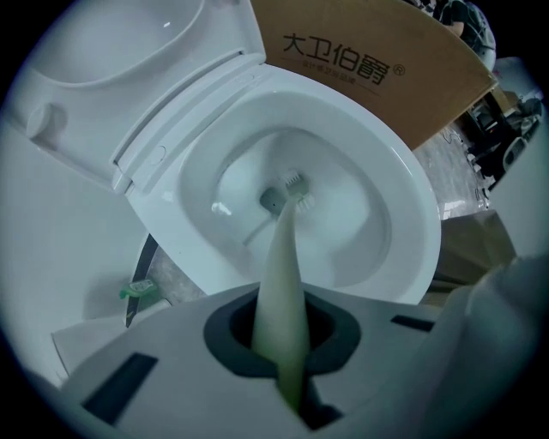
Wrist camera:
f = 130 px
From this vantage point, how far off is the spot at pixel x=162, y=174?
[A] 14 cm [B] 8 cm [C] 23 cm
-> [A] 14 cm
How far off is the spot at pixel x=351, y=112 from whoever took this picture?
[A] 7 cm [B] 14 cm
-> [B] 14 cm
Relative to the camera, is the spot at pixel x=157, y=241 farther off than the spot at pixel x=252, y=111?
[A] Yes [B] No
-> [B] No
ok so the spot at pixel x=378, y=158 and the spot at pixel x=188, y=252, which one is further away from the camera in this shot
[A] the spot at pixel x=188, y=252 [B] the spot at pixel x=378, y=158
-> [B] the spot at pixel x=378, y=158
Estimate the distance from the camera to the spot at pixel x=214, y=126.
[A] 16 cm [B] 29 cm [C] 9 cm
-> [A] 16 cm
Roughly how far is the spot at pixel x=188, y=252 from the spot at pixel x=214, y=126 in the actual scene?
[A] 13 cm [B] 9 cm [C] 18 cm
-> [C] 18 cm
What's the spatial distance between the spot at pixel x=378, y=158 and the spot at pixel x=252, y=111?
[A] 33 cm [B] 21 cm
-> [B] 21 cm
